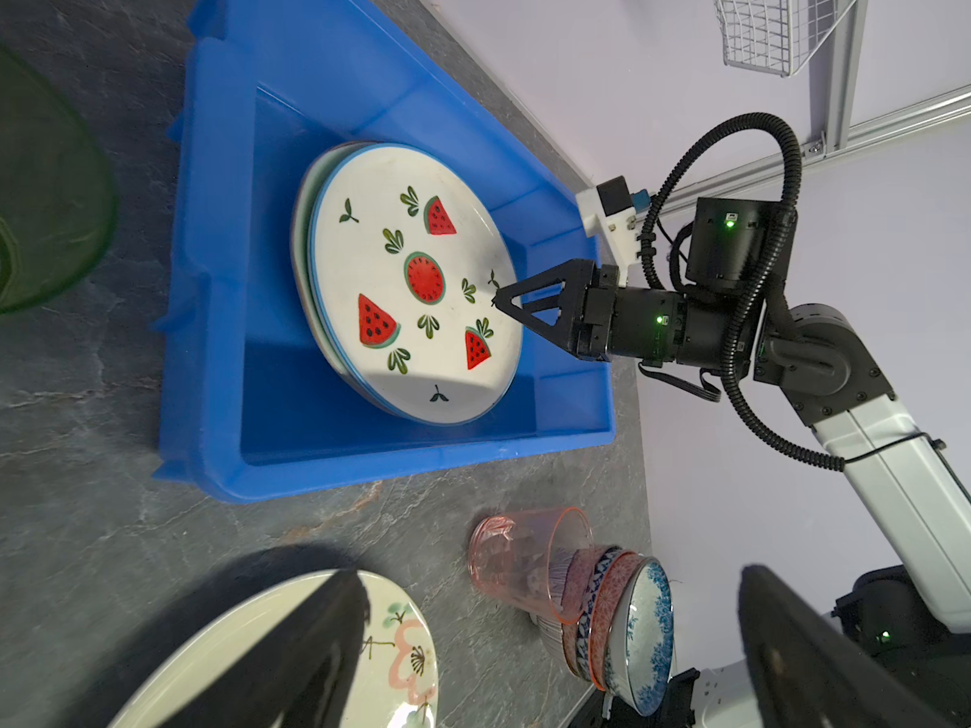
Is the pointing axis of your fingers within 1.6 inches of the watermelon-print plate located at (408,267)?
No
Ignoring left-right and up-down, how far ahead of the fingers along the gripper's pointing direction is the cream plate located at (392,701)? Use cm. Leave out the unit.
9.3
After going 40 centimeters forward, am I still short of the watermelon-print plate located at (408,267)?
No
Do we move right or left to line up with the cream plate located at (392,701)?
left
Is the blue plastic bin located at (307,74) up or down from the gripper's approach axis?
up
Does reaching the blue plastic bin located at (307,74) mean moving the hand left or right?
left
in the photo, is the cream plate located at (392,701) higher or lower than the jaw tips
Lower
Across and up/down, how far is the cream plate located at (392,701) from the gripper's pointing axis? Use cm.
left: 10.2, down: 23.4
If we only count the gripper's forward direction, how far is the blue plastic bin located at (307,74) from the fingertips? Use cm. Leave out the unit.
25.1
